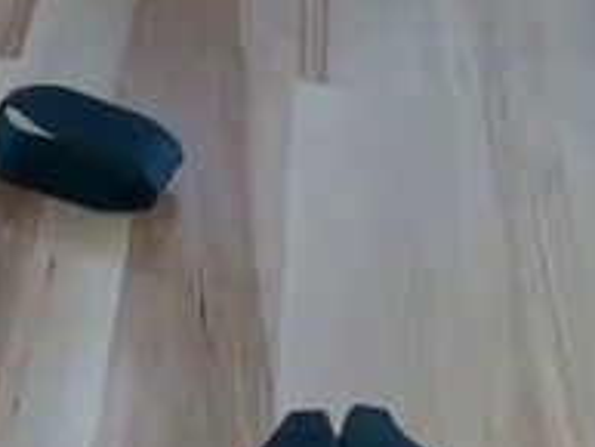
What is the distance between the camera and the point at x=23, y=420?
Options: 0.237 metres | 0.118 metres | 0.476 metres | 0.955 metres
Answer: 0.237 metres
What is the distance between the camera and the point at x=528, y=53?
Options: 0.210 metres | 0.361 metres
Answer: 0.361 metres
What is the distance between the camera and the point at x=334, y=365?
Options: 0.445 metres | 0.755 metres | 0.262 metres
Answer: 0.262 metres
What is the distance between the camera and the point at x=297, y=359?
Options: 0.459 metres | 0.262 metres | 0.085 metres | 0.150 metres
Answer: 0.262 metres
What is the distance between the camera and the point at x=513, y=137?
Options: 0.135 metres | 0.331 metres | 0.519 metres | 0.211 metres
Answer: 0.331 metres
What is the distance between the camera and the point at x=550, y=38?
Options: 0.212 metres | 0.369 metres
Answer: 0.369 metres
